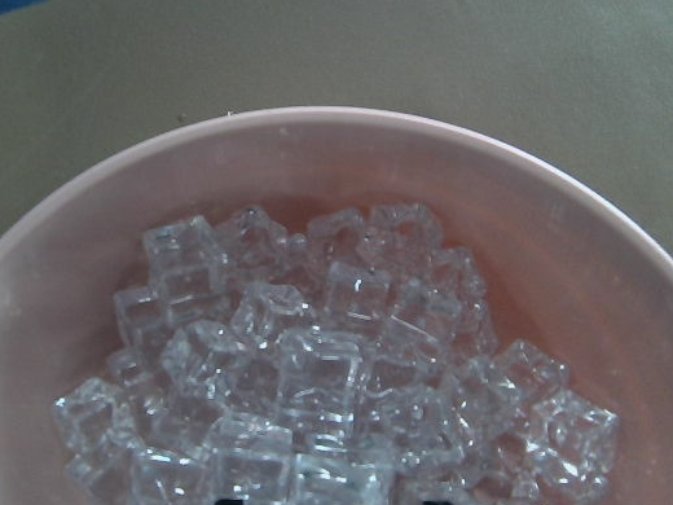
The ice at pixel <356, 293> has a width of 0.02 m.
